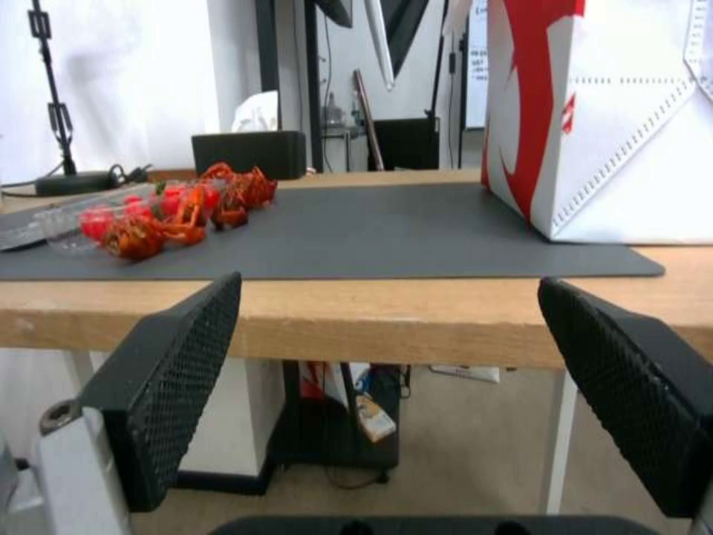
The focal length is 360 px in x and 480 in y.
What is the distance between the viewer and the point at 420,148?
2.72 metres

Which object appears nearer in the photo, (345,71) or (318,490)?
(318,490)

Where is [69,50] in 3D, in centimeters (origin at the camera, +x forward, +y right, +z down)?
(89.2, -72.0, -40.6)

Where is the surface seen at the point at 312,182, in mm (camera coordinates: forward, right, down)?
(740, -94, -130)

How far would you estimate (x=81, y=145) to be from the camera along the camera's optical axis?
942mm

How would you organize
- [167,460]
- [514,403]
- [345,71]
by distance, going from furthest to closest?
[345,71]
[514,403]
[167,460]

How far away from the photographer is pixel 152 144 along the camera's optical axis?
0.88m

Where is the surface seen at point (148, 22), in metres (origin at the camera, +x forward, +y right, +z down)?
(0.855, -0.500, -0.438)

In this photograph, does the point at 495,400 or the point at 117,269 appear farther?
the point at 495,400

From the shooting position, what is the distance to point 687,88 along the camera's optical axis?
0.858 feet

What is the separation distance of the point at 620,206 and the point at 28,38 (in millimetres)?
1263

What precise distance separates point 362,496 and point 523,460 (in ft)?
1.84

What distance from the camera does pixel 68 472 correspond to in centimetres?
7.2

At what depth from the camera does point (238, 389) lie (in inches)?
42.58

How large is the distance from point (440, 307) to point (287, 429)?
1.19 metres

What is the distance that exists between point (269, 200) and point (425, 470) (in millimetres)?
943

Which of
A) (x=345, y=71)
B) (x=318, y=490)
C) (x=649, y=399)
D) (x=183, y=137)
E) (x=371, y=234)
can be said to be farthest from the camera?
(x=345, y=71)

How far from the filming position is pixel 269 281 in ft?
0.85

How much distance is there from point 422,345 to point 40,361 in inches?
56.49

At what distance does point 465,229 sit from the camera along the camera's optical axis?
1.146 feet

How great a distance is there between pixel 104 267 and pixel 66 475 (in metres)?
0.28

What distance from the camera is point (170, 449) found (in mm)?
98
